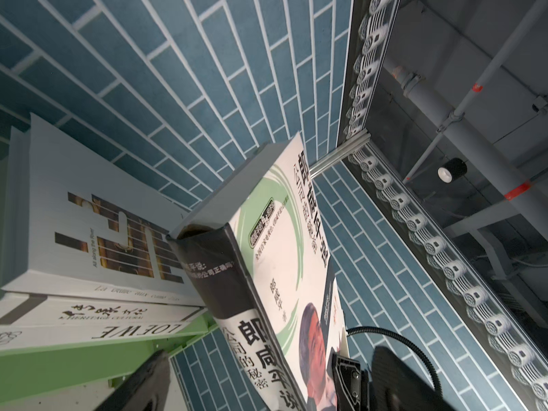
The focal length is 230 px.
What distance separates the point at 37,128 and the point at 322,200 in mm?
721

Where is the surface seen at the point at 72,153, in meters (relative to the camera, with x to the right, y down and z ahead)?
(-0.225, -0.053, 0.257)

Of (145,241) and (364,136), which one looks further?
(364,136)

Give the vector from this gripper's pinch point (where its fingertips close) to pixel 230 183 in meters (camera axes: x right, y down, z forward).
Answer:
(-0.022, -0.069, 0.042)

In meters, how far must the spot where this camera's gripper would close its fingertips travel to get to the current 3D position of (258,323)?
0.03

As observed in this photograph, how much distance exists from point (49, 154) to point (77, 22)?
0.14 meters

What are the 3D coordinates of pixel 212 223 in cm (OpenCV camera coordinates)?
(-2.7, 0.8, 9.9)

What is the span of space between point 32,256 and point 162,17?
283 millimetres

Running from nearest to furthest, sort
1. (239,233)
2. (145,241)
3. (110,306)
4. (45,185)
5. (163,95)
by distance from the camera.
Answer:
(239,233), (45,185), (110,306), (145,241), (163,95)

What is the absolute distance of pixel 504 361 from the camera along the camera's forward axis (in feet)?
1.92

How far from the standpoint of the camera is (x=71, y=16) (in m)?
0.25

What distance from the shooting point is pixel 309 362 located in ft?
0.56

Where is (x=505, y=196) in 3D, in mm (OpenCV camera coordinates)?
(1800, -60, 1836)

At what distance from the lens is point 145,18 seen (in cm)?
28.8

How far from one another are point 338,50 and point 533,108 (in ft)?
9.36

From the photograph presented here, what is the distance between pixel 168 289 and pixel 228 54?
13.11 inches

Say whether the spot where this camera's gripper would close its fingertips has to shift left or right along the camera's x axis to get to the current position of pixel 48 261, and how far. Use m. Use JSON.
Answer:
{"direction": "left", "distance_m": 0.169}

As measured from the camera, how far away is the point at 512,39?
4.694 feet

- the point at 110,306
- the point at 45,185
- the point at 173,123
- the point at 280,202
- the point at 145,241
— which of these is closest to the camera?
the point at 280,202

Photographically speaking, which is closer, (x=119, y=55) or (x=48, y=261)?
(x=48, y=261)

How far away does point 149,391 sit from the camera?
70 millimetres

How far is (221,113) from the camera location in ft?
1.49

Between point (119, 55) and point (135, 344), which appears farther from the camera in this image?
point (135, 344)

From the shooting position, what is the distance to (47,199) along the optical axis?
198mm

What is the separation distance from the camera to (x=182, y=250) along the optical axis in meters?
0.10

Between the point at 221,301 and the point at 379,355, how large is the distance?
0.07 metres

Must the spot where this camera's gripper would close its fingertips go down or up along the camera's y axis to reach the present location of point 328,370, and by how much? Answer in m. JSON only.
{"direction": "down", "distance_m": 0.090}
